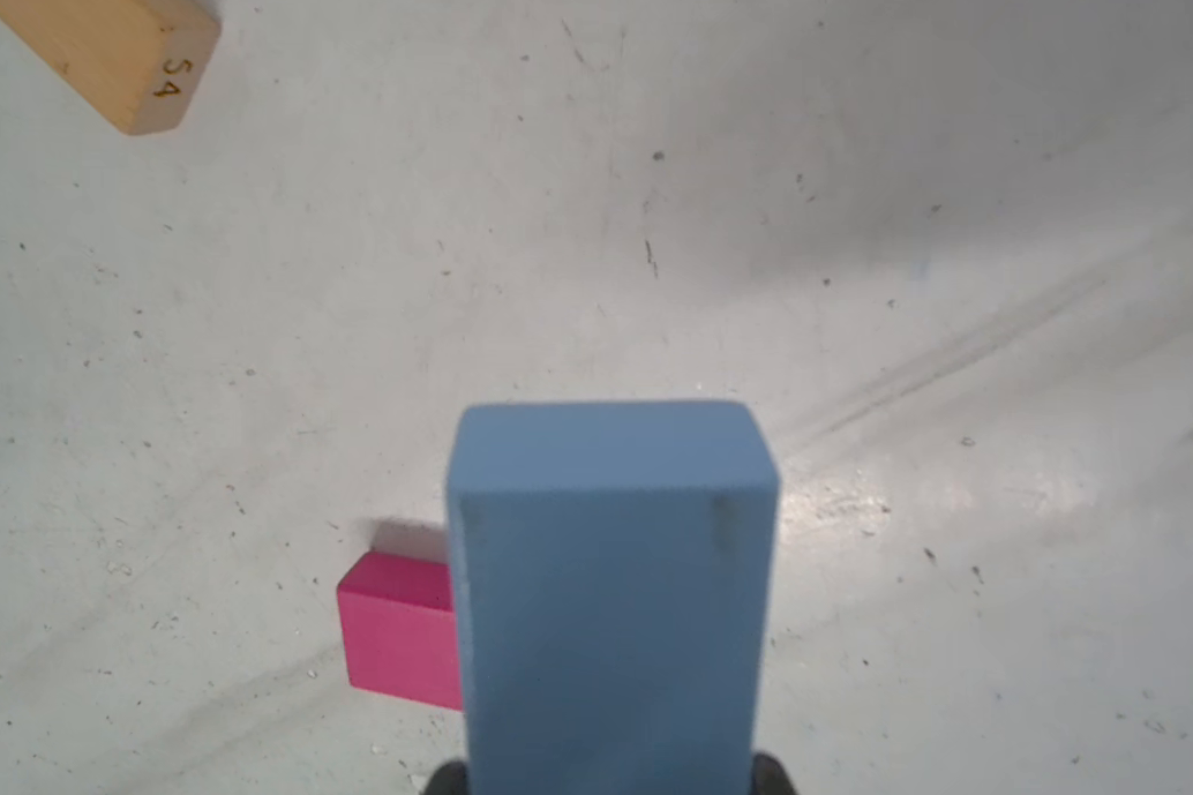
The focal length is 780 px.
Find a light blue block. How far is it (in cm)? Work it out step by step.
Pixel: (608, 500)
Edge pixels: (463, 689), (757, 682)
Span in the image = √((757 - 463)² + (689 - 682)²) = 294 px
Actual span ≈ 2.8 cm
Distance = focal length · actual span / span in the image = 780 · 2.8 / 294 = 7.4 cm
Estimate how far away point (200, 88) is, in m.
0.159
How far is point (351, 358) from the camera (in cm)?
17.2
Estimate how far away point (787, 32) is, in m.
0.129
